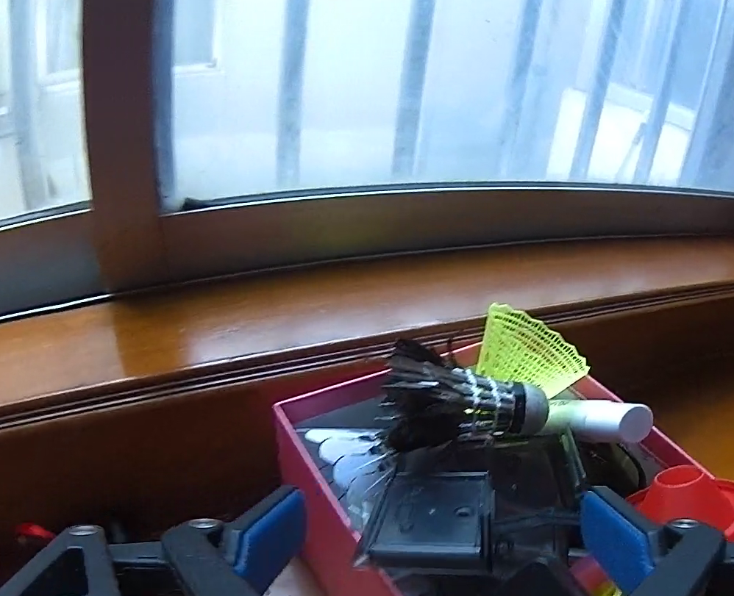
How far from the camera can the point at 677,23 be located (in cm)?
54.5

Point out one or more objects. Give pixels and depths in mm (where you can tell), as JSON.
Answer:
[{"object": "yellow net shuttlecock", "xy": [526, 350]}, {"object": "red cone", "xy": [692, 493], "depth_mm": 192}, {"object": "black feather shuttlecock", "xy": [464, 408], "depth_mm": 231}, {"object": "wooden window sill", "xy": [214, 331]}, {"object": "white tube", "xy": [611, 419], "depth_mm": 232}, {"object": "red box", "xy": [317, 486], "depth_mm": 220}]

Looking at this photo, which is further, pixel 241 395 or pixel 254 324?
pixel 254 324

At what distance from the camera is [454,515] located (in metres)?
0.185

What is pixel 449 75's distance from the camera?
0.505 meters

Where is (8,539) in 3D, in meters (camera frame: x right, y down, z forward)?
(-0.228, 0.136, 0.260)

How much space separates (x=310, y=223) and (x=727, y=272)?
389 millimetres

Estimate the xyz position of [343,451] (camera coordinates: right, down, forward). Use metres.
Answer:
(-0.012, 0.071, 0.249)

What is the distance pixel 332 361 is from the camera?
0.993 ft

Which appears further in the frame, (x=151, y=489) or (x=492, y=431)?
(x=151, y=489)

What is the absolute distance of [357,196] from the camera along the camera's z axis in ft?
1.233

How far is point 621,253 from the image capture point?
448 mm

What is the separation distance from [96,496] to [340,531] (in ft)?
0.534

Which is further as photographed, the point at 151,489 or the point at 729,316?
the point at 729,316

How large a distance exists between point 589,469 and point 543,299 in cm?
15.1

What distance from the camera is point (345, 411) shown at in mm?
280

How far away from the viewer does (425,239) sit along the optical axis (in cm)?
41.1

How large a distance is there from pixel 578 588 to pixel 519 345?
0.460 ft
